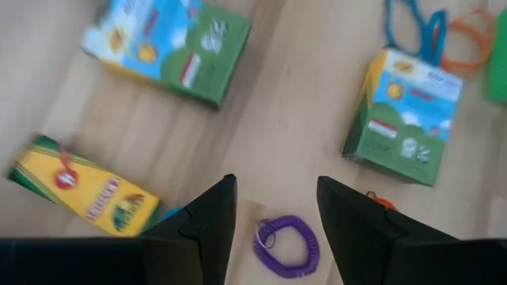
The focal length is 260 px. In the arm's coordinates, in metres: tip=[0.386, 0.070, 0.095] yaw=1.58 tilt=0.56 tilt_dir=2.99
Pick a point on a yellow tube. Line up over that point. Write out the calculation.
Yellow tube: pixel (79, 186)
Where the gripper would land: (256, 193)
Gap right in the image ≈ -0.126 m
Gap up in the image ≈ 0.004 m
Image right, in the arm's axes = (cos(yaw), sin(yaw)) = (cos(1.58), sin(1.58)) = (-0.009, 1.000)
Image up, in the arm's axes = (-sin(yaw), cos(yaw)) = (-1.000, -0.009)
Move = gap right × image right + gap up × image up = -0.126 × (-0.009, 1.000) + 0.004 × (-1.000, -0.009) = (-0.003, -0.126) m
Goal = tip + move = (0.386, 0.070) + (-0.003, -0.126) = (0.383, -0.056) m
Length of the move = √((-0.003)² + (-0.126)²) = 0.126 m
Lined up before moving (within 0.02 m)? 0.126 ≥ 0.02, so no
